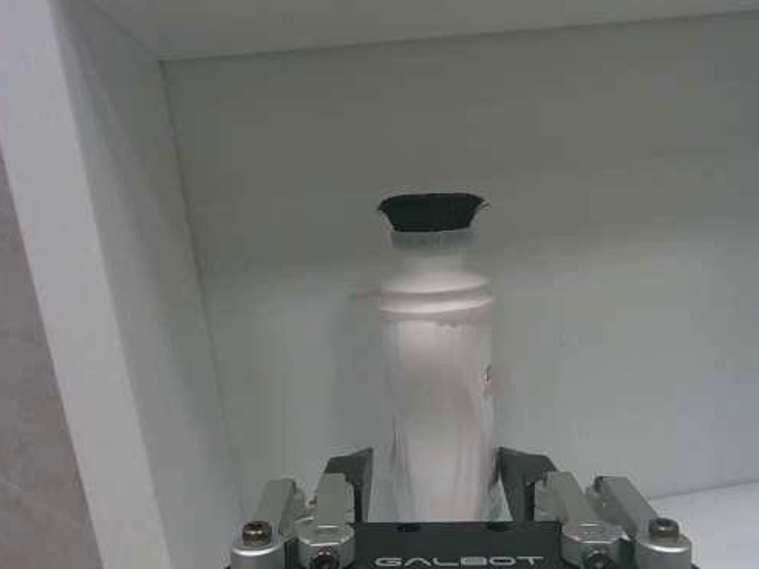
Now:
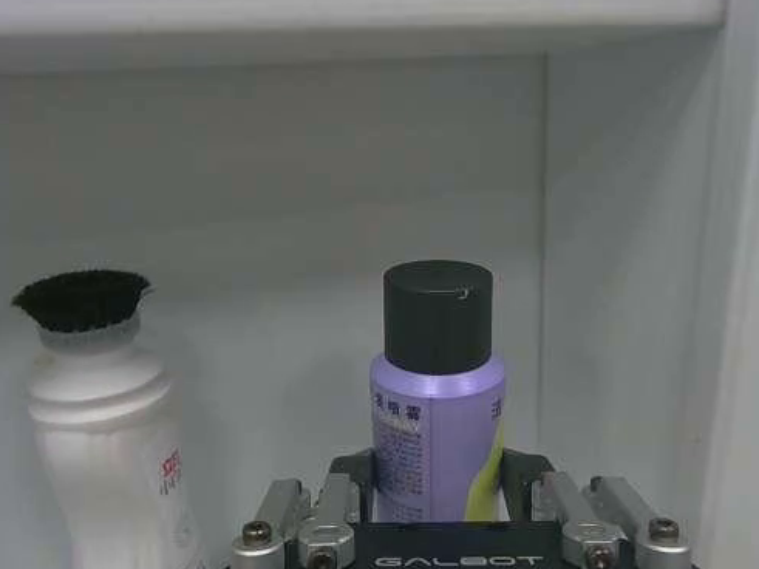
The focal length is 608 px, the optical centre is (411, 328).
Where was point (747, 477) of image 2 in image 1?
out of view
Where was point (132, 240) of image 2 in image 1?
hidden
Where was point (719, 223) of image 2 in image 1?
out of view
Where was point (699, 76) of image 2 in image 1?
out of view
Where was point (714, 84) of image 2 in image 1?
out of view
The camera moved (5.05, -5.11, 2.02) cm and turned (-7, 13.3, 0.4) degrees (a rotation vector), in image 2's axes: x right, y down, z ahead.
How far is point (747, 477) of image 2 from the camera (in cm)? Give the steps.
Same point in image 1: out of view, so can't triangulate
Depth ≈ 21.4 cm
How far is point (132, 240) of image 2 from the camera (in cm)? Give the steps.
Same point in image 1: hidden, so can't triangulate
Depth ≈ 23.0 cm
